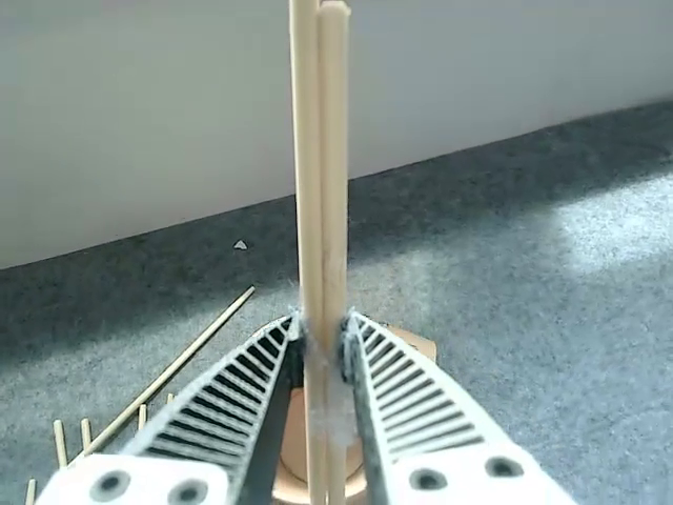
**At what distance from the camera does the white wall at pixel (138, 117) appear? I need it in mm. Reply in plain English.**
The camera is separated from the white wall at pixel (138, 117) by 349 millimeters.

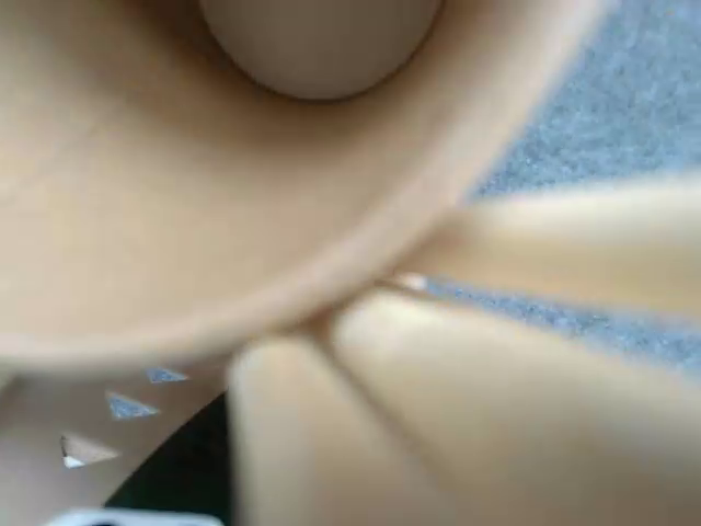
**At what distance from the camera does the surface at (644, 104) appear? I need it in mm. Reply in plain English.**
The camera is separated from the surface at (644, 104) by 163 millimeters.

